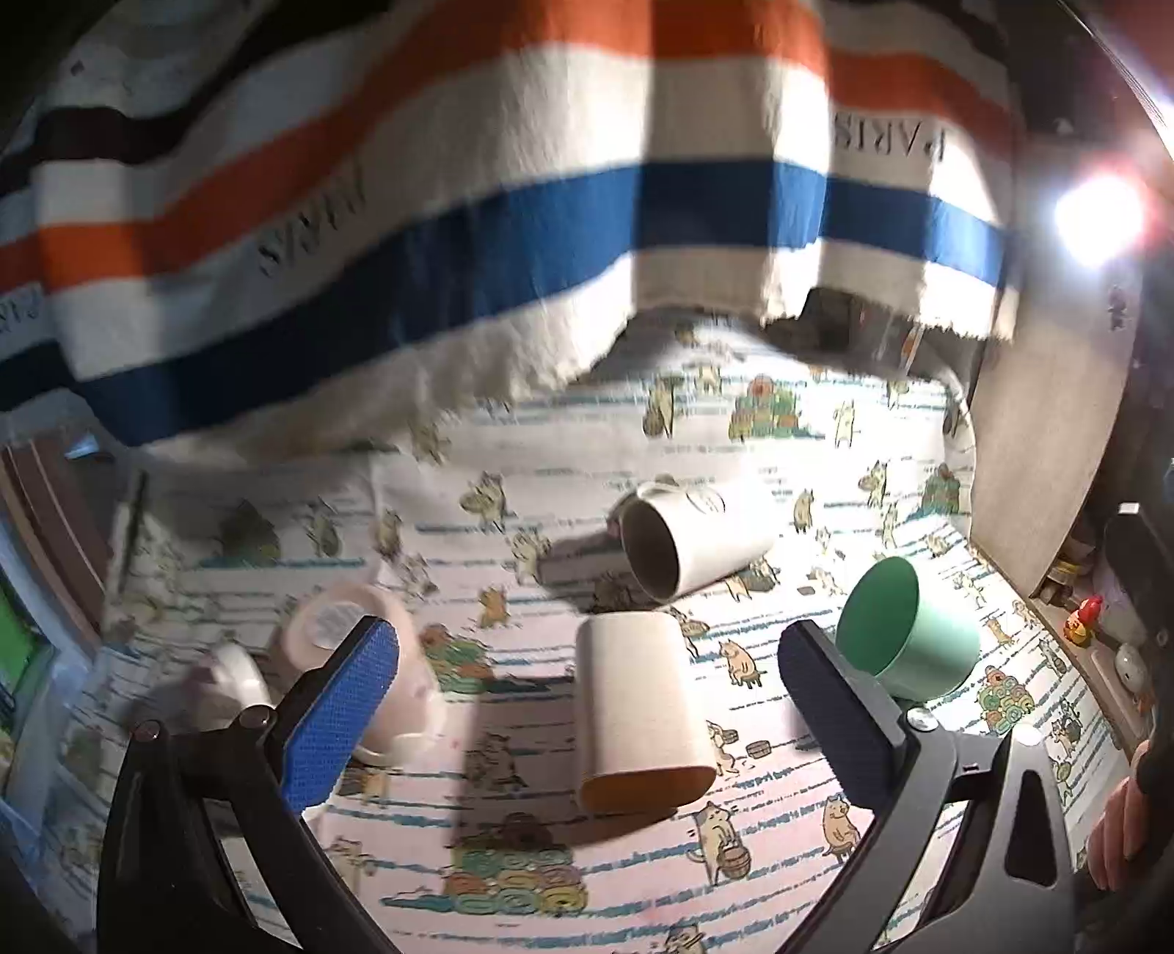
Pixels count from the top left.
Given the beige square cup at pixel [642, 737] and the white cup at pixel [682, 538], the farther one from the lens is the white cup.
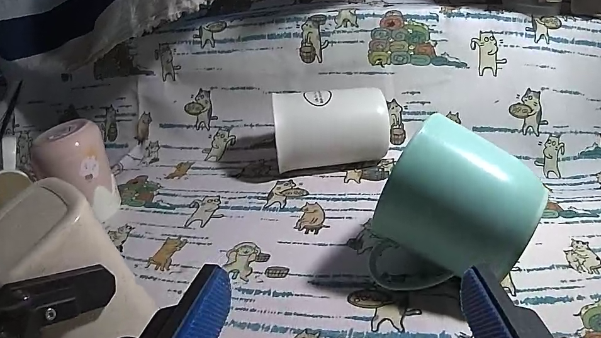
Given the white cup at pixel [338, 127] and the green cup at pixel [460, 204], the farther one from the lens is the white cup.
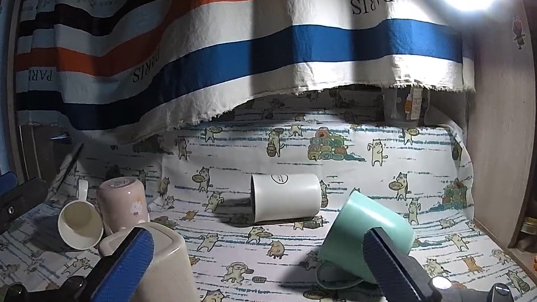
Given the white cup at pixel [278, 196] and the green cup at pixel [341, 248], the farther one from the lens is the white cup.
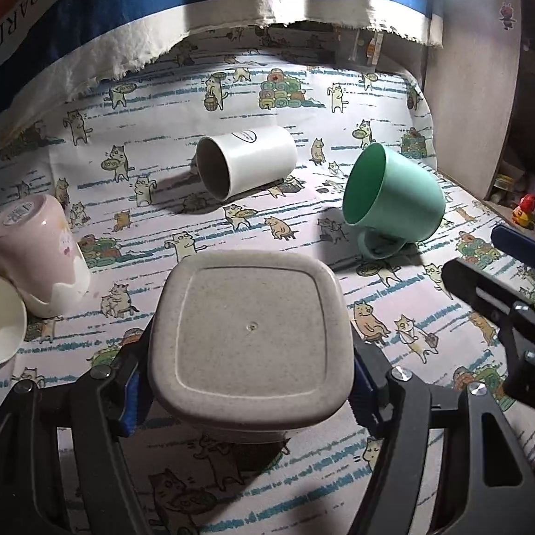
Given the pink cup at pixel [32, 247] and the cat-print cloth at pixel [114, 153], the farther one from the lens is the cat-print cloth.
